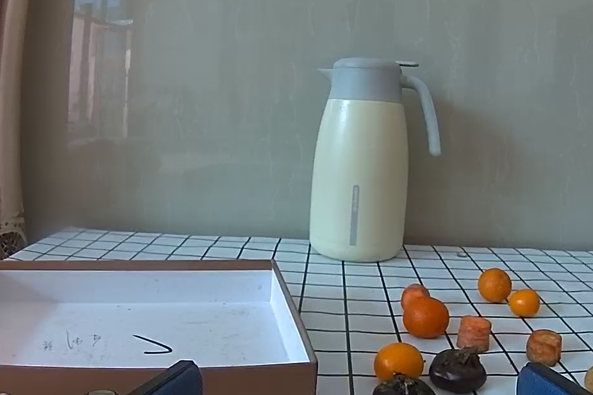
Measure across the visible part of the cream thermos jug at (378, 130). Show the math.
Real size ~ 27.4 cm
Edge pixels: (369, 261), (384, 60)
Size in pixels = sqrt((384 - 369)**2 + (261 - 60)**2) = 202 px
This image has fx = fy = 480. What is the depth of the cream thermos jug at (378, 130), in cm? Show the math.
Distance from the camera = focal length * real size / size in pixels = 480 * 27.4 / 202 = 65.1 cm
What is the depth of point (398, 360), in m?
0.352
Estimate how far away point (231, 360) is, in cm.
37.6
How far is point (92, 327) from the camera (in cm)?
39.3
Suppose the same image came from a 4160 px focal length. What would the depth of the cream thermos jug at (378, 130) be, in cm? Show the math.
Distance from the camera = focal length * real size / size in pixels = 4160 * 27.4 / 202 = 564.3 cm
